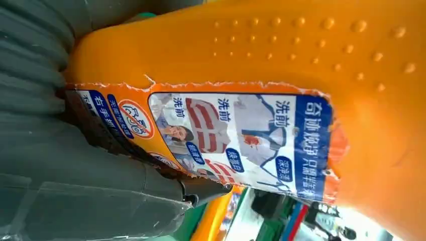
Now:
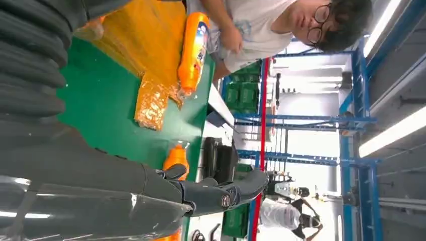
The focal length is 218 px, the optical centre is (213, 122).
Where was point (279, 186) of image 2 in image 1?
[322, 217]
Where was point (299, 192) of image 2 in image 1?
[343, 231]
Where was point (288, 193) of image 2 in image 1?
[330, 227]
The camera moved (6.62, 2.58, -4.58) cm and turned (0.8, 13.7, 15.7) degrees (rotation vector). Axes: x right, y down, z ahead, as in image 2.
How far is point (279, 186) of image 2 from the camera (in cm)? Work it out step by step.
Same point in image 1: (322, 217)
Lens distortion: small
With the camera's turn undone = (322, 217) rotated by (-0.8, -13.7, -15.7) degrees = (283, 188)
Shift in x = 283 − 279 = 4 px, too small to triangulate
Depth ≈ 380.2 cm
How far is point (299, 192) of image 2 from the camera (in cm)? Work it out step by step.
Same point in image 1: (343, 231)
Lens distortion: small
With the camera's turn undone = (343, 231) rotated by (-0.8, -13.7, -15.7) degrees = (302, 194)
Shift in x = 302 − 299 = 3 px, too small to triangulate
Depth ≈ 378.2 cm
